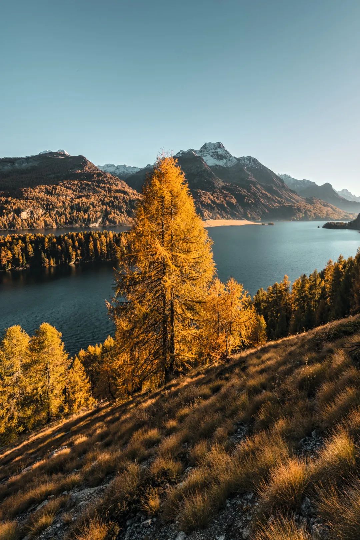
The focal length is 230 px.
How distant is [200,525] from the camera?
3.35m

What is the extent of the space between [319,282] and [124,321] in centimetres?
4704

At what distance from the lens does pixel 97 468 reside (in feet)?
22.2

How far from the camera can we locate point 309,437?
4363 mm

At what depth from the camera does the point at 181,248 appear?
13164mm

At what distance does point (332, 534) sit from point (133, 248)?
1149 centimetres

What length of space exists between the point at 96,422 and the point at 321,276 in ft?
201

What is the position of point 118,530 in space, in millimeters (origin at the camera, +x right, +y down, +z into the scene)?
(-1028, 4386, 3922)

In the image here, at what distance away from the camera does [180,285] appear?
13.2 metres

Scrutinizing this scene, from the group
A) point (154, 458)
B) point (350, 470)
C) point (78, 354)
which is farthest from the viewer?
point (78, 354)

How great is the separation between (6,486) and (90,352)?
37853 millimetres

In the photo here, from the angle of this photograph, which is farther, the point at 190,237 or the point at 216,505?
the point at 190,237

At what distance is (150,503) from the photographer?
414cm

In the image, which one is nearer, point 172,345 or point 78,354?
point 172,345

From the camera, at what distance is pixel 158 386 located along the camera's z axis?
13820 millimetres

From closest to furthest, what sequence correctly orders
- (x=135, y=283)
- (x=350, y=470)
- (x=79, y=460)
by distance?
1. (x=350, y=470)
2. (x=79, y=460)
3. (x=135, y=283)

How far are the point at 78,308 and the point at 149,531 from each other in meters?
72.1

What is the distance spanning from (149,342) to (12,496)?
7.67 meters

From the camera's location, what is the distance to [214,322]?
1745cm

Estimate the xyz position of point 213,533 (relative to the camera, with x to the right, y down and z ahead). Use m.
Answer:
(0.45, 3.53, 3.13)

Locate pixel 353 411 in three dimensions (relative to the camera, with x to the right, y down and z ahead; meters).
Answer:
(3.00, 2.46, 4.04)

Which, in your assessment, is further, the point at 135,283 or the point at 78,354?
the point at 78,354

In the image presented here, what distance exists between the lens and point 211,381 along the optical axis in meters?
10.7
